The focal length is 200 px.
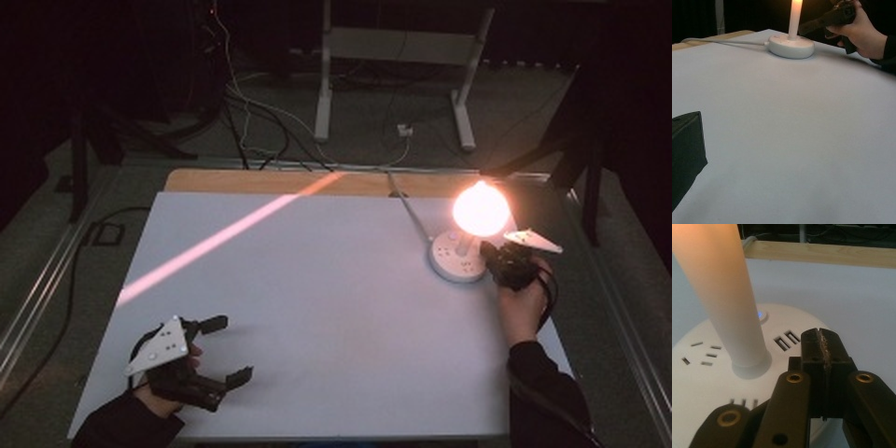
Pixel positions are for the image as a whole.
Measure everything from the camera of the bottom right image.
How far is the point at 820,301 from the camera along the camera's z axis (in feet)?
0.683

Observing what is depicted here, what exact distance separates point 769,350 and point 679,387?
5.5cm

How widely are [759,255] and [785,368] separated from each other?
0.836 feet

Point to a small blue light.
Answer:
(761, 314)

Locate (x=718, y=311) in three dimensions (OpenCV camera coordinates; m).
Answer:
(-0.026, -0.010, 0.083)

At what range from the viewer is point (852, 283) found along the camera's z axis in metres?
0.226

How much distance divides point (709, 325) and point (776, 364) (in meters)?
0.062

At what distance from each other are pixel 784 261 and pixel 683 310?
0.450ft

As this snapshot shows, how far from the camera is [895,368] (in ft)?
0.491

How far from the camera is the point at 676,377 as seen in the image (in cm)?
12.4

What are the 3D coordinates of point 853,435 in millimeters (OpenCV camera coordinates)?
(23, 33, 66)

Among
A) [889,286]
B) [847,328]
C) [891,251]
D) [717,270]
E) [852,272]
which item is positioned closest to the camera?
[717,270]

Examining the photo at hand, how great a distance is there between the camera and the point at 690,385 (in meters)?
0.120

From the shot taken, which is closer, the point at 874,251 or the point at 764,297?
the point at 764,297

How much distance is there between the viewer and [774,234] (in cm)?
173.2

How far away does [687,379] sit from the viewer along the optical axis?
4.84 inches

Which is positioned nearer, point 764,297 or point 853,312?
point 853,312

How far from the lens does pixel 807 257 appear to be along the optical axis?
1.025ft
